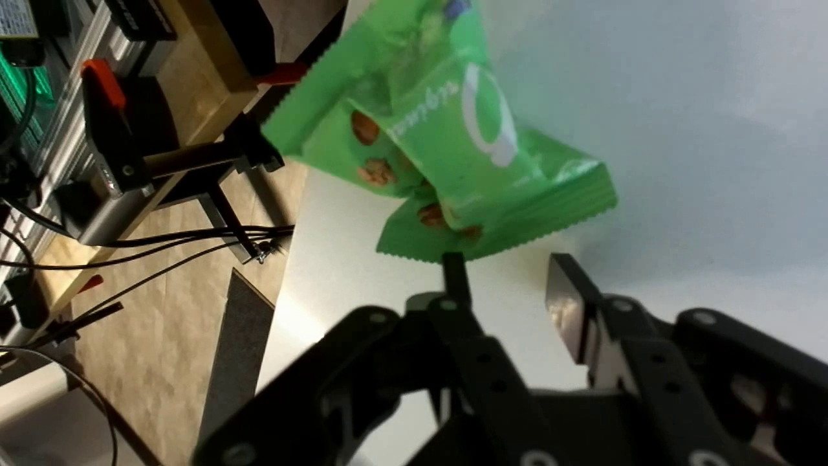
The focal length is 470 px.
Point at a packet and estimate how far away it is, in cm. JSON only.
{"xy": [447, 149], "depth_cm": 14.2}
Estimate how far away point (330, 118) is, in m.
0.158
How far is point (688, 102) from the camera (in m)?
0.136
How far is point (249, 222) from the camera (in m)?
1.765
